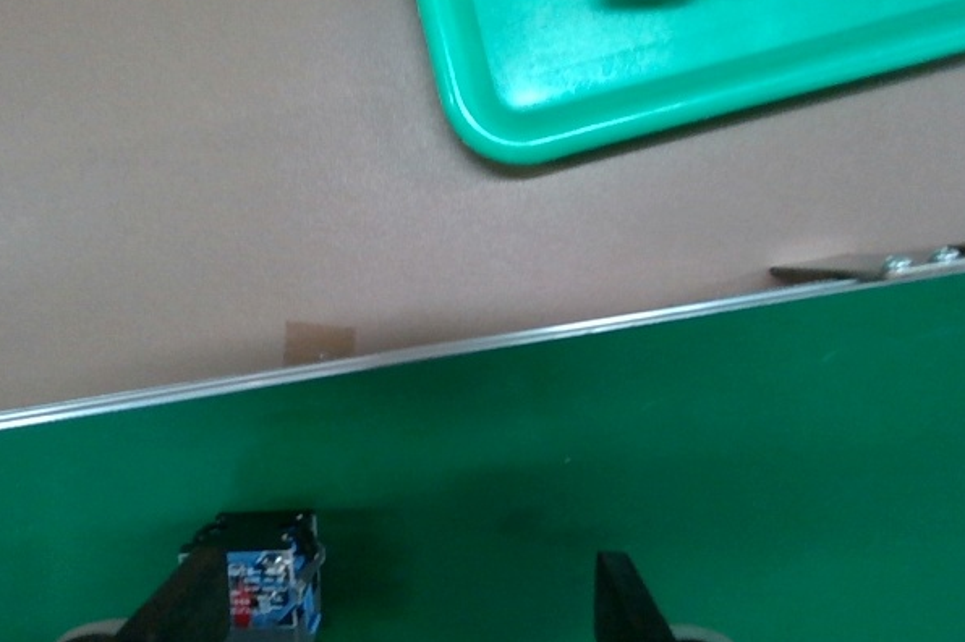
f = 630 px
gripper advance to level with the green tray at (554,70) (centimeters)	10
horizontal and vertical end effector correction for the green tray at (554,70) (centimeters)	right: 5, up: 15
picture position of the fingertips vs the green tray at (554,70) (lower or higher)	lower
